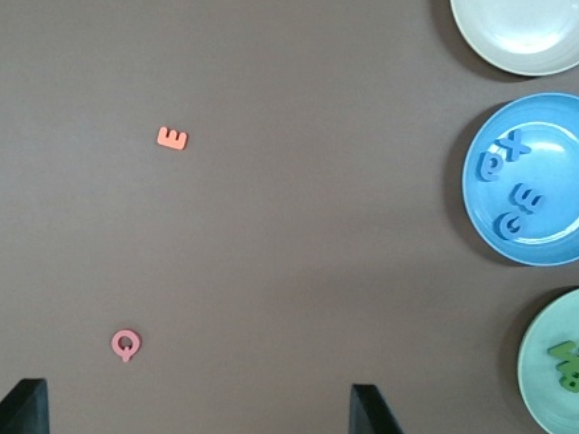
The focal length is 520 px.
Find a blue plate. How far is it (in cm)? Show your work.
Pixel: (547, 165)
Edges: (548, 93), (548, 264)
Apparent span = 264 - 93 = 171 px
Physical span: about 19.6 cm
Distance from the camera = focal length * physical span / apparent span = 520 * 19.6 / 171 = 59.6 cm
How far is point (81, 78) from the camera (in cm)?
60.0
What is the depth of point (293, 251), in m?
0.613
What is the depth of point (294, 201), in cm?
60.9
